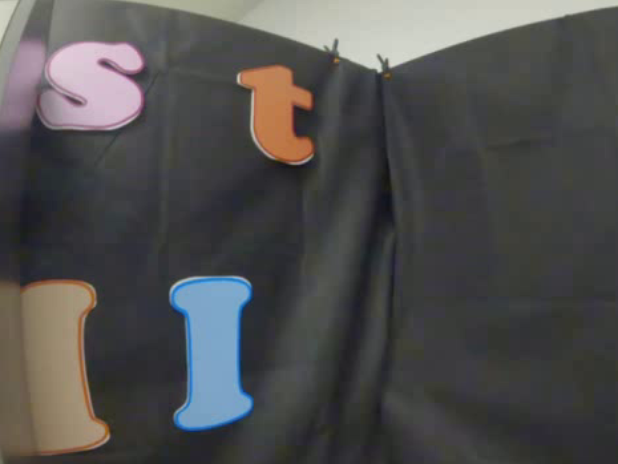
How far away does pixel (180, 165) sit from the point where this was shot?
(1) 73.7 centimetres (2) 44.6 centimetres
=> (1) 73.7 centimetres
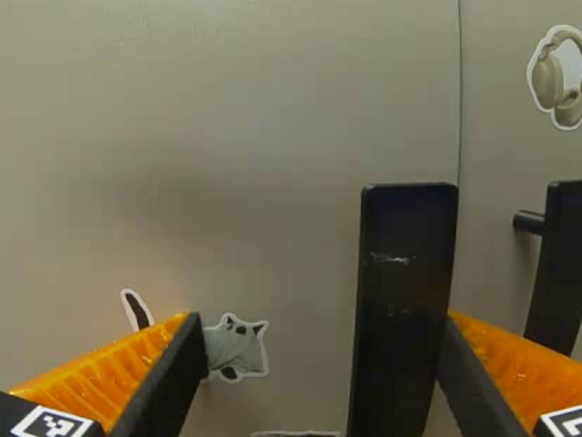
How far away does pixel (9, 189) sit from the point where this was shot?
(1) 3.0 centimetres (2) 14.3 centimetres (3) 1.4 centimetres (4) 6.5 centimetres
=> (2) 14.3 centimetres
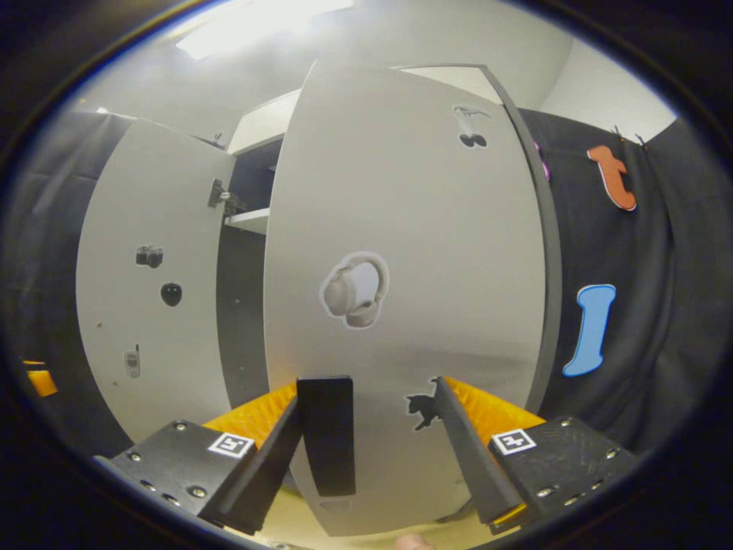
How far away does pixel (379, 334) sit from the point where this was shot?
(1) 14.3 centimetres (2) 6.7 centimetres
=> (1) 14.3 centimetres
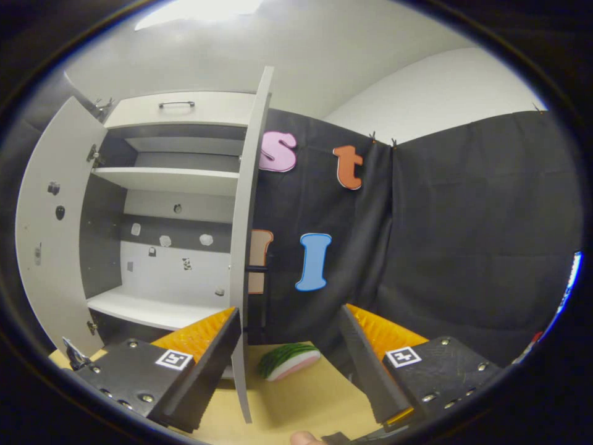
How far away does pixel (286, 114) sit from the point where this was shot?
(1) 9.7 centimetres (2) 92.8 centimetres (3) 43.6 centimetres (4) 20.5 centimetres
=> (2) 92.8 centimetres
